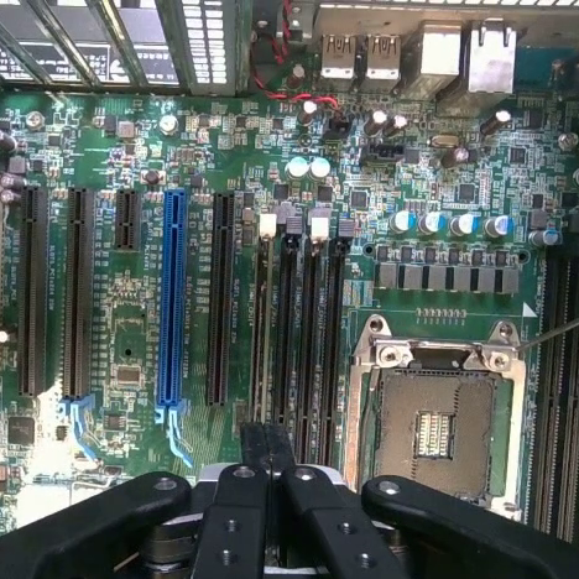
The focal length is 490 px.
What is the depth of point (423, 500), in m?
0.098
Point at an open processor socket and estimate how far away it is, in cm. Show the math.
Pixel: (437, 422)
Opposite edges: (346, 412), (522, 421)
Size in the image = sqrt((522 - 346)^2 + (421 - 412)^2) = 176 px
Real size ≈ 7.7 cm
Depth = focal length * real size / size in the image = 490 * 7.7 / 176 = 21.4 cm
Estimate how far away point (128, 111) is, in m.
0.209
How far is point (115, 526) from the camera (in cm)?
9.0
